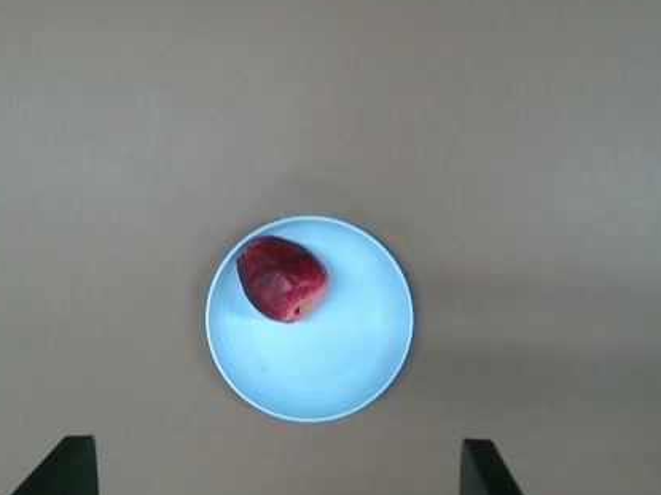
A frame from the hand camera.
Prompt: what is distance of the surface at 454,109 to the camera
(Unit: centimeters) Roughly is fine.
Response: about 61 cm

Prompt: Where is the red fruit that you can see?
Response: The red fruit is on the light blue plate.

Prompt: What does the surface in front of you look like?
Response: A plain grey-brown surface

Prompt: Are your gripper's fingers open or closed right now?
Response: My gripper's fingers are open, spread wide apart.

Prompt: What depth does the camera see the surface at 453,360 at? (Unit: centimeters) Roughly is fine.
Response: about 63 cm

Prompt: Looking at this photo, what's the depth of the surface at 437,147? (Unit: centimeters) Roughly is fine.
Response: about 61 cm

Prompt: What's the range from the camera to the blue plate seen at 328,363? (Unit: centimeters) Roughly is fine.
Response: about 62 cm

